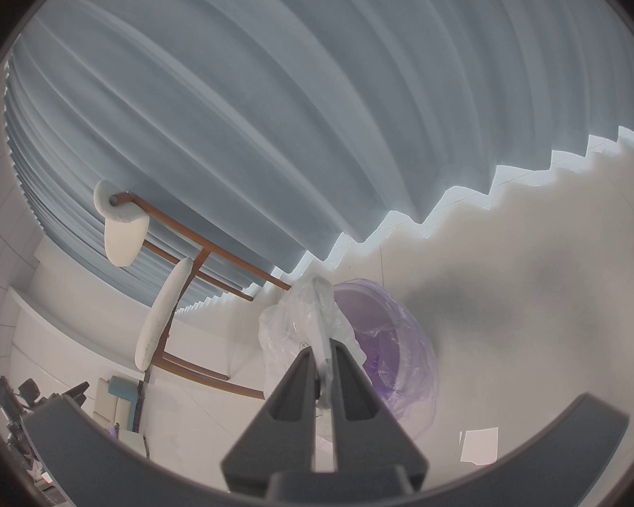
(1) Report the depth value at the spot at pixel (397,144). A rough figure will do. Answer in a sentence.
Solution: It's about 353 mm away.
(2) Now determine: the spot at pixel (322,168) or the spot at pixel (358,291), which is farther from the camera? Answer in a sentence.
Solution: The spot at pixel (322,168) lies farther out.
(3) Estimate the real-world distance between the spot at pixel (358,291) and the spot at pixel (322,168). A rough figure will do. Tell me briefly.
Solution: Somewhere around 331 mm.
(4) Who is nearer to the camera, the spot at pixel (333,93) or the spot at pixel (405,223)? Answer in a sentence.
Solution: Pretty sure it's the spot at pixel (333,93).
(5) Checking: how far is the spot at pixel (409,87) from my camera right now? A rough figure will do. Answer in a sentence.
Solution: That's 303 mm.
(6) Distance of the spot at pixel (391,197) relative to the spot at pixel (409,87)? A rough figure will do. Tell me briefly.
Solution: Straight line: 312 mm.
